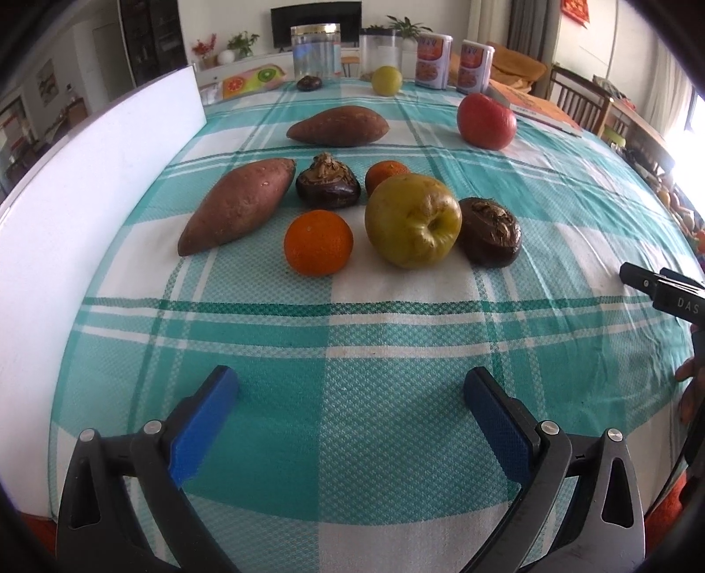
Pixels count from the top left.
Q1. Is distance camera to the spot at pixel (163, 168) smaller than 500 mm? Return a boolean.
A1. true

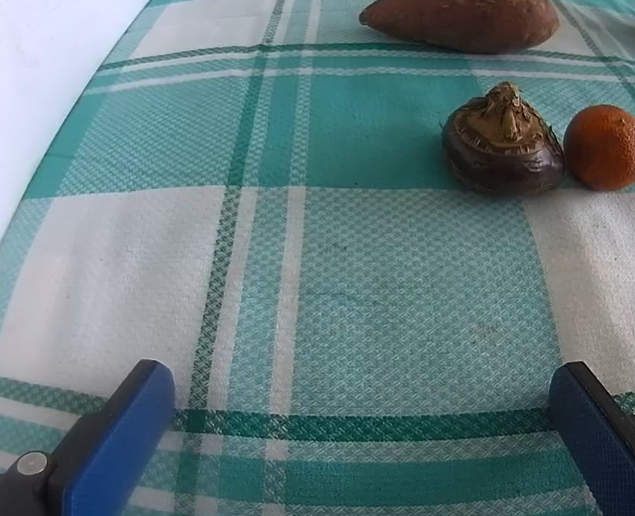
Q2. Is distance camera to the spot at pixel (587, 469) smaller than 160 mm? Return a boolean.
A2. true

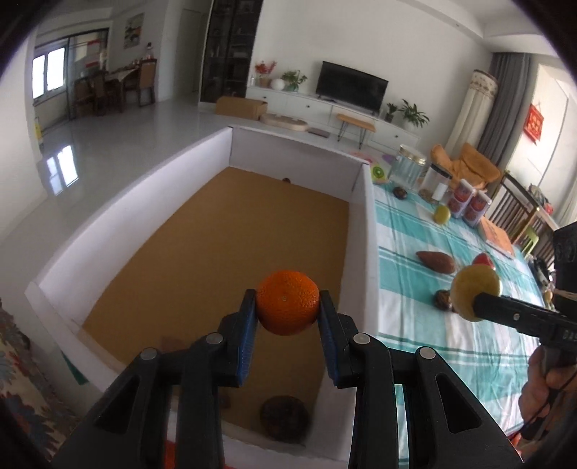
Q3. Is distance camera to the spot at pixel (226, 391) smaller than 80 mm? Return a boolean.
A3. false

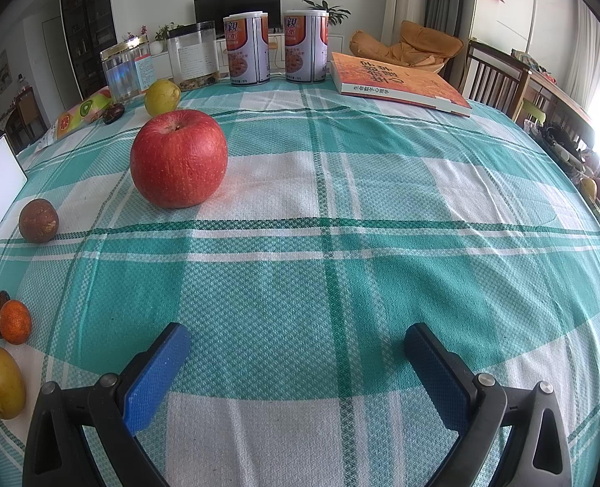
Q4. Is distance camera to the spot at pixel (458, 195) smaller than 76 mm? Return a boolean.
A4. false

